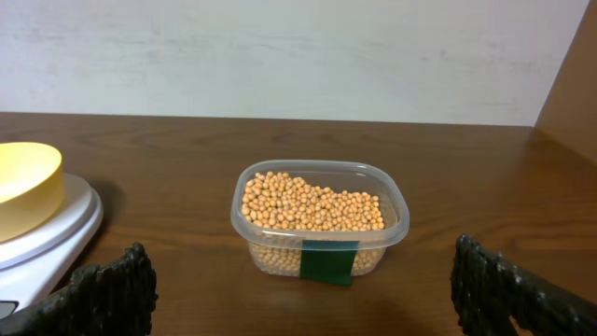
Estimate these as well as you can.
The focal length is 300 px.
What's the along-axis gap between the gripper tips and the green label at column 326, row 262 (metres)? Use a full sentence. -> In the gripper's forward direction, the gap from the tips to the green label at column 326, row 262 measures 0.137 m.
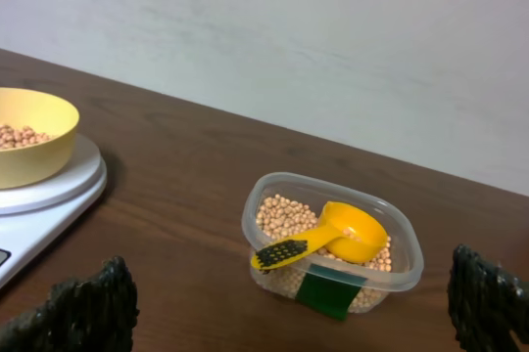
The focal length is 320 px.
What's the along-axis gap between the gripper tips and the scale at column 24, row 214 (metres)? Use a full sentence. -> In the gripper's forward direction, the gap from the tips to the scale at column 24, row 214 measures 0.152 m.
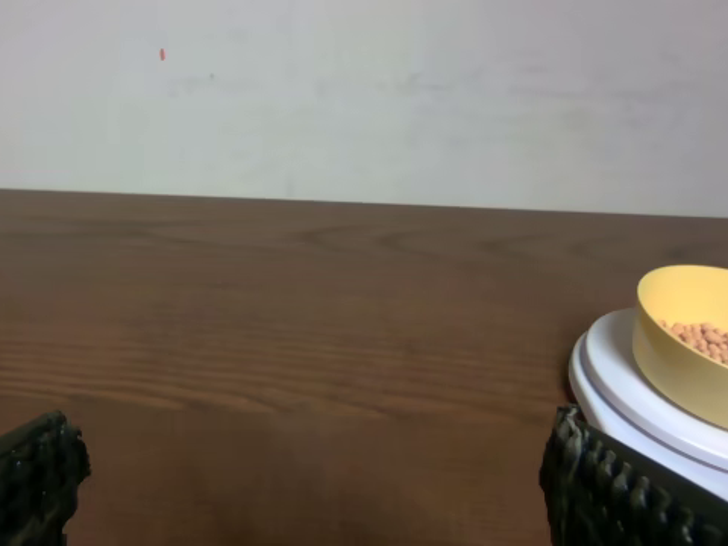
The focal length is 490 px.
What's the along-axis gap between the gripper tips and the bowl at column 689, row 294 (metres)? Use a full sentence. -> In the gripper's forward direction, the gap from the tips to the bowl at column 689, row 294 measures 0.221 m.
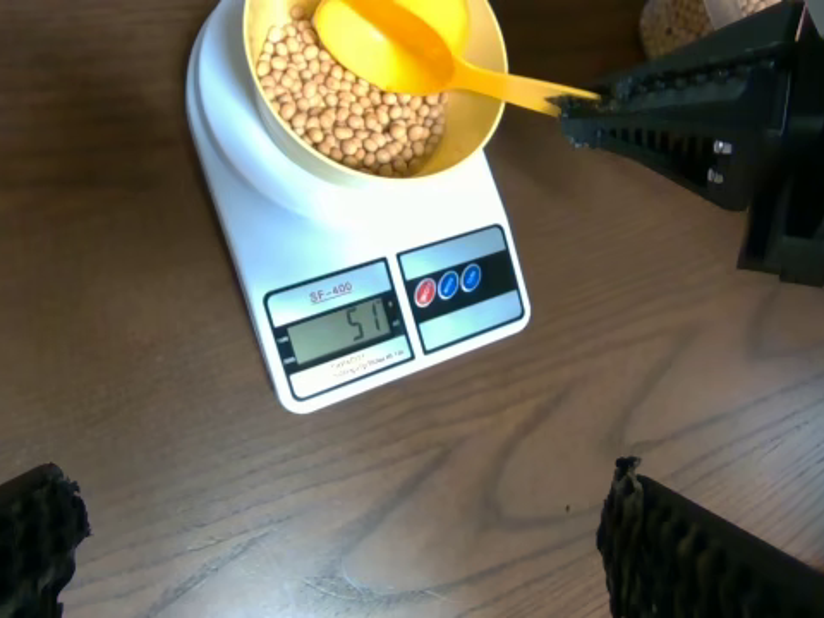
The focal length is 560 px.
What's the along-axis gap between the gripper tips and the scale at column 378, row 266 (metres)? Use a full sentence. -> In the gripper's forward direction, the gap from the tips to the scale at column 378, row 266 measures 0.195 m.
